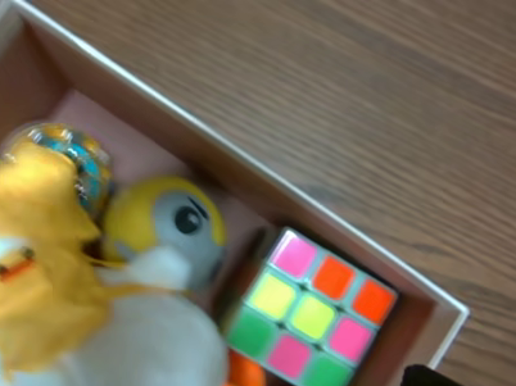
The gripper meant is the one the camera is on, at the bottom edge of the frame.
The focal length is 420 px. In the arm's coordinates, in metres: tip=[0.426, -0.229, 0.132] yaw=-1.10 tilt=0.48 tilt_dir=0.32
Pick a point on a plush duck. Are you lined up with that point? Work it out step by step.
Plush duck: pixel (103, 350)
Going straight down, the gripper lands at: (183, 333)
Gap right in the picture ≈ -0.026 m
Gap up in the picture ≈ -0.004 m
Picture right, in the arm's axes = (cos(yaw), sin(yaw)) = (cos(-1.10), sin(-1.10)) = (0.454, -0.891)
Picture up, in the arm's axes = (-sin(yaw), cos(yaw)) = (0.891, 0.454)
Move = gap right × picture right + gap up × picture up = -0.026 × (0.454, -0.891) + (-0.004) × (0.891, 0.454) = (-0.015, 0.021) m
Goal = tip + move = (0.426, -0.229) + (-0.015, 0.021) = (0.411, -0.208) m
Length of the move = √((-0.015)² + 0.021²) = 0.026 m
Lined up (within 0.02 m)? 0.026 ≥ 0.02, so no
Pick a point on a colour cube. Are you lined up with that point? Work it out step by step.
Colour cube: pixel (306, 316)
Going straight down, the gripper lands at: (183, 333)
Gap right in the picture ≈ 0.053 m
Gap up in the picture ≈ 0.001 m
Picture right, in the arm's axes = (cos(yaw), sin(yaw)) = (cos(-1.10), sin(-1.10)) = (0.454, -0.891)
Picture up, in the arm's axes = (-sin(yaw), cos(yaw)) = (0.891, 0.454)
Move = gap right × picture right + gap up × picture up = 0.053 × (0.454, -0.891) + 0.001 × (0.891, 0.454) = (0.025, -0.047) m
Goal = tip + move = (0.426, -0.229) + (0.025, -0.047) = (0.451, -0.276) m
Length of the move = √(0.025² + (-0.047)²) = 0.053 m
Lined up (within 0.02 m)? 0.053 ≥ 0.02, so no
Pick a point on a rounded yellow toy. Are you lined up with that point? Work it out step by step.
Rounded yellow toy: pixel (161, 212)
Going straight down, the gripper lands at: (183, 333)
Gap right in the picture ≈ -0.008 m
Gap up in the picture ≈ 0.043 m
Picture right, in the arm's axes = (cos(yaw), sin(yaw)) = (cos(-1.10), sin(-1.10)) = (0.454, -0.891)
Picture up, in the arm's axes = (-sin(yaw), cos(yaw)) = (0.891, 0.454)
Move = gap right × picture right + gap up × picture up = -0.008 × (0.454, -0.891) + 0.043 × (0.891, 0.454) = (0.035, 0.027) m
Goal = tip + move = (0.426, -0.229) + (0.035, 0.027) = (0.461, -0.202) m
Length of the move = √(0.035² + 0.027²) = 0.044 m
Lined up (within 0.02 m)? 0.044 ≥ 0.02, so no
